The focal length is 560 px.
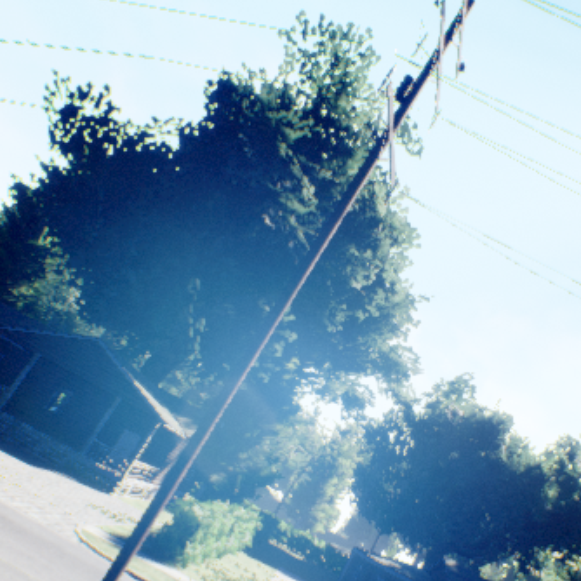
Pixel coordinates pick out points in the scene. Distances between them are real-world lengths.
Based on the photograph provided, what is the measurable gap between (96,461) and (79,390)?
25.4ft

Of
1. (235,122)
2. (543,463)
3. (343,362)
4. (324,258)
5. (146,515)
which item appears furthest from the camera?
(543,463)

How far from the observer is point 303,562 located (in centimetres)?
4916

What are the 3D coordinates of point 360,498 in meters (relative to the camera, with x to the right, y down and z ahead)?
(7.50, 22.07, 56.07)

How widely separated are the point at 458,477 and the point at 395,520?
770cm

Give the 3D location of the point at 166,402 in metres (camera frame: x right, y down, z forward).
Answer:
(-8.16, 7.76, 38.49)

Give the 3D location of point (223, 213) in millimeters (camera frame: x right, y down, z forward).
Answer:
(-3698, -4355, 35294)

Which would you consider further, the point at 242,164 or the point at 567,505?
the point at 567,505

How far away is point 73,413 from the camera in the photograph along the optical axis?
35761mm

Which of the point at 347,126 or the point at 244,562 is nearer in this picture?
the point at 244,562

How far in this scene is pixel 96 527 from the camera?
18952mm

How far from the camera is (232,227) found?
37.8 m

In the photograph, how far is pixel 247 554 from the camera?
34.0m

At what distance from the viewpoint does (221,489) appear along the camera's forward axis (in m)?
39.0

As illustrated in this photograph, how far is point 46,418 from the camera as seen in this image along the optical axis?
117ft

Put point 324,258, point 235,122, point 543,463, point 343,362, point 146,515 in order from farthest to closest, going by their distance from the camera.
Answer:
1. point 543,463
2. point 343,362
3. point 324,258
4. point 235,122
5. point 146,515

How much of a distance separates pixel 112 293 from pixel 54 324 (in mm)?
35646

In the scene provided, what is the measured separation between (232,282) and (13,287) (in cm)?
2643

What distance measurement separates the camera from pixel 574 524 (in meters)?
39.8

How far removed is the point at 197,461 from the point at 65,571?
28.9 metres

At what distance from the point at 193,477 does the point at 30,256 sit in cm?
2648

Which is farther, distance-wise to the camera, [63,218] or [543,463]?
[543,463]

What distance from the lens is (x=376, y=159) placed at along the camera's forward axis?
848 cm
